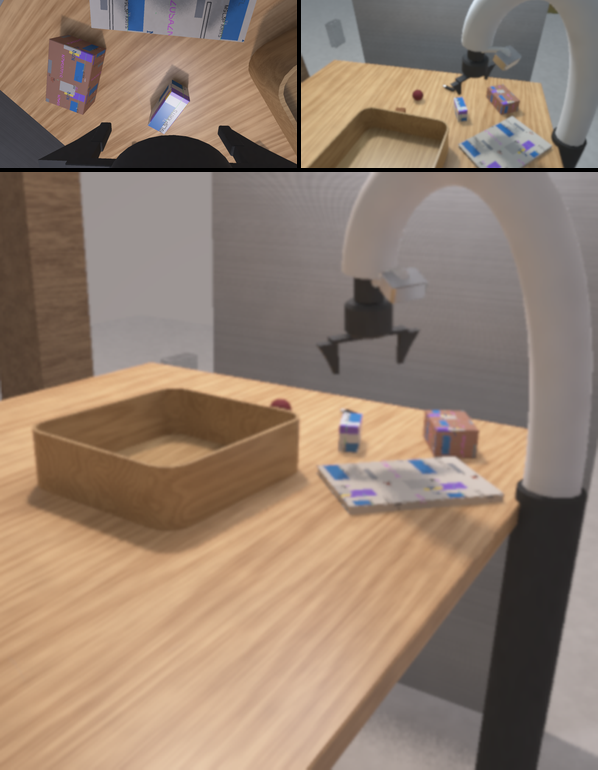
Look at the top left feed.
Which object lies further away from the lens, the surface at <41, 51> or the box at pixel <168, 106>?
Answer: In this photo, of the surface at <41, 51> and the box at pixel <168, 106>, the more distant one is the surface at <41, 51>.
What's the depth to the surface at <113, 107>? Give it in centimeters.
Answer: Relative to the camera, the surface at <113, 107> sits at a depth of 30.8cm.
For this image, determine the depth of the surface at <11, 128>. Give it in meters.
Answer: The surface at <11, 128> lies at roughly 0.531m from the camera.
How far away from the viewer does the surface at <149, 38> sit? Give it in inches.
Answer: Looking through the camera, the surface at <149, 38> is about 9.7in away.
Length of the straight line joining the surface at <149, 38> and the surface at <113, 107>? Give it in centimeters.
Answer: The actual distance between the surface at <149, 38> and the surface at <113, 107> is close to 14.4cm.
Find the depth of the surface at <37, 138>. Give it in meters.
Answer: Relative to the camera, the surface at <37, 138> sits at a depth of 0.576m.
